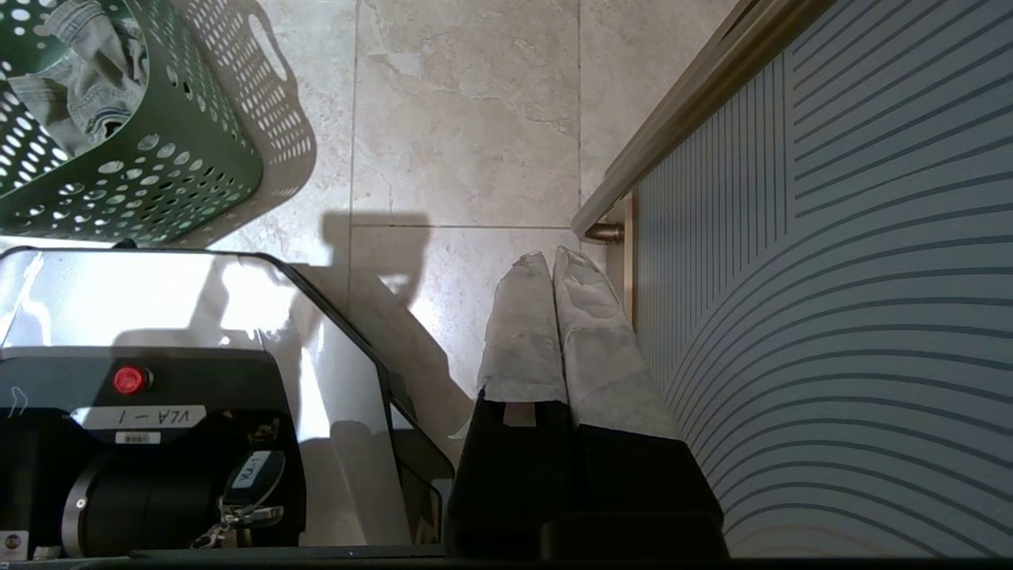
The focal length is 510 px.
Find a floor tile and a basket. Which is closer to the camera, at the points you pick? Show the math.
Floor tile: at (465, 89), depth ~ 74.2 cm
Basket: at (174, 169), depth ~ 52.2 cm
Compare the depths: 52.2 < 74.2
Closer: basket
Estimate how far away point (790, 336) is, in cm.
30.2
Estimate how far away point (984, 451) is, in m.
0.184
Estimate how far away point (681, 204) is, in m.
0.480
